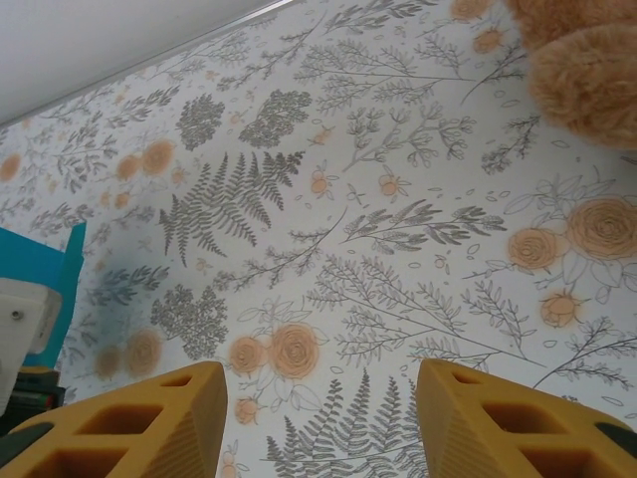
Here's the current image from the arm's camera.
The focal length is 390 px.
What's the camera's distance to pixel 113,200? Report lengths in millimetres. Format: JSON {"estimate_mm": 413}
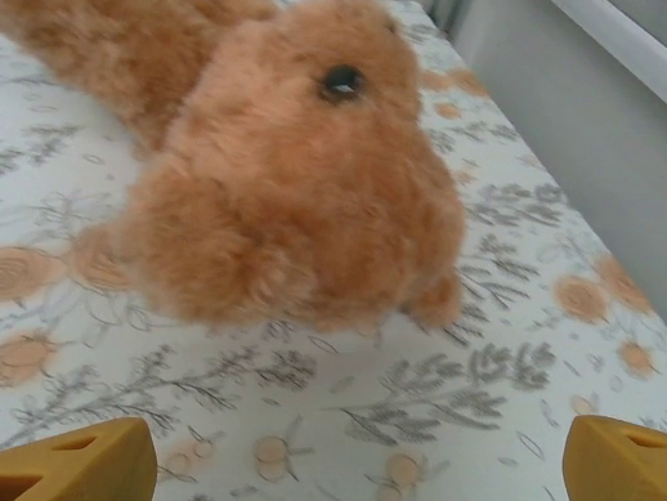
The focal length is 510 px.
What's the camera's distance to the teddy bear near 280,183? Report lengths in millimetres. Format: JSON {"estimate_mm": 149}
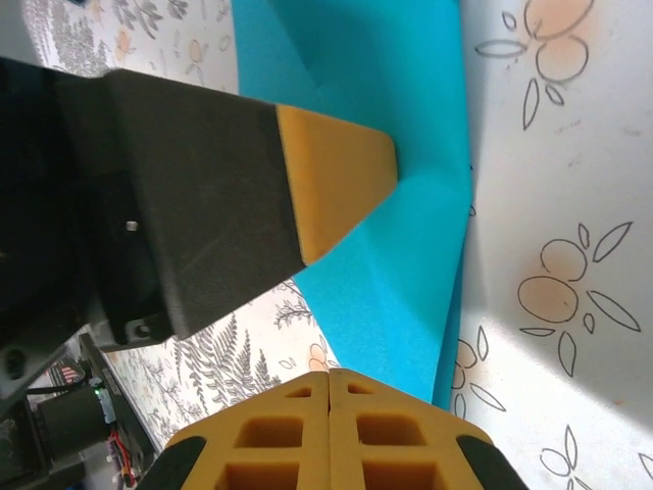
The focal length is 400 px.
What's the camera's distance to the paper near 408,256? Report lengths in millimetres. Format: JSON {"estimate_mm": 116}
